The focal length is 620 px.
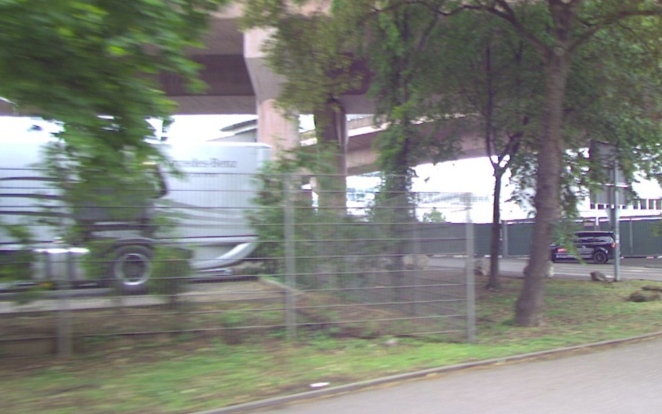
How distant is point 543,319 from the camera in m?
10.9

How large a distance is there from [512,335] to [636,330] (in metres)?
1.91

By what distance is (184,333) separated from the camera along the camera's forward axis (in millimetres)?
7435

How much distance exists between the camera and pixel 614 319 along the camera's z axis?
32.8 feet

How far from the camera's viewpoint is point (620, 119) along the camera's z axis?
47.3 feet

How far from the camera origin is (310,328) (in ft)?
25.4

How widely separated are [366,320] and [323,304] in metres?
0.60

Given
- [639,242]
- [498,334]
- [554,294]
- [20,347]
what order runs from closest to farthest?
[20,347] → [498,334] → [554,294] → [639,242]

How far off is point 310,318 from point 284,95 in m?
4.23

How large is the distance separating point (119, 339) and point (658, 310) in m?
9.43

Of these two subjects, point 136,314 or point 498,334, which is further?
point 498,334

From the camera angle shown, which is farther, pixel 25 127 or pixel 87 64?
pixel 87 64

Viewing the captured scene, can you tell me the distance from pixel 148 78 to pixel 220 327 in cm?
284

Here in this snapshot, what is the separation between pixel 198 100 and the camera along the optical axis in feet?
146

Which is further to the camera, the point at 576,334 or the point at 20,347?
the point at 576,334

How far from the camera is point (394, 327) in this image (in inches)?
313

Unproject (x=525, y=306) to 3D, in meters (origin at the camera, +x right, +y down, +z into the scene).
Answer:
(3.53, 1.73, 10.87)

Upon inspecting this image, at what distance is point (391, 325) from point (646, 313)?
5.79 m

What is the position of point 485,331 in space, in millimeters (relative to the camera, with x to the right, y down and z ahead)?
(2425, 1879, 9456)

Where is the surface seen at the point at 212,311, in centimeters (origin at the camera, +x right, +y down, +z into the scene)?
(-145, 126, 791)

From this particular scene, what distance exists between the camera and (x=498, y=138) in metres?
18.5

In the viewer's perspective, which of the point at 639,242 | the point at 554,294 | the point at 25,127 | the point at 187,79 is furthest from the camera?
the point at 639,242

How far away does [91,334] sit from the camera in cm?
726
